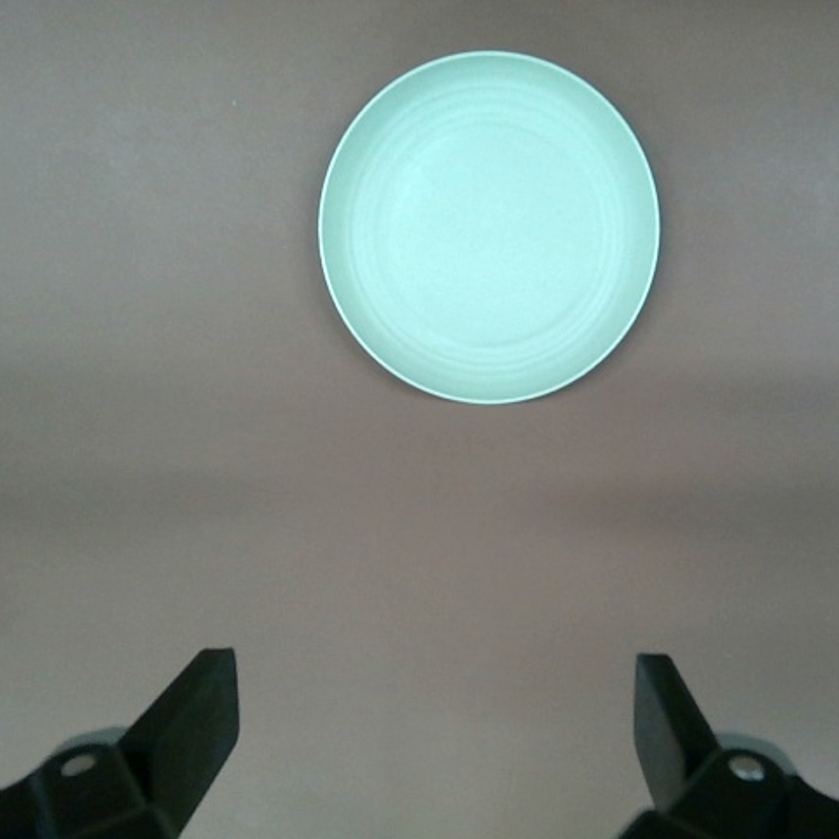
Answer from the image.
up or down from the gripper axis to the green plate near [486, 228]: up
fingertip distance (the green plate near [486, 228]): 35.9 cm
